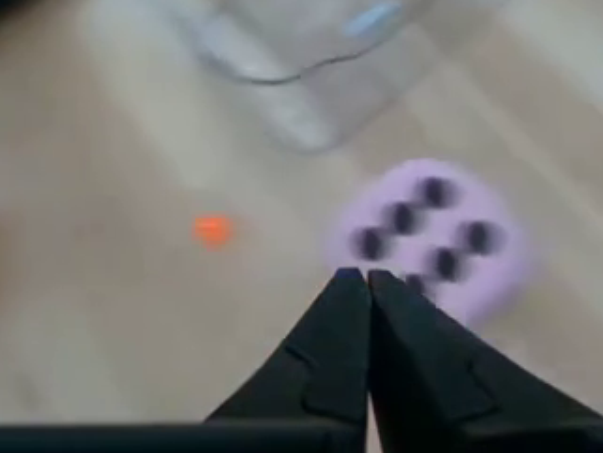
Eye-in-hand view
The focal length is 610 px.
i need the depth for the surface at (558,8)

0.392 meters.

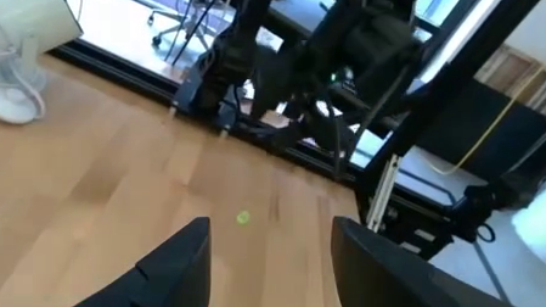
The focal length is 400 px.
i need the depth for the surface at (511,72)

3.386 meters.

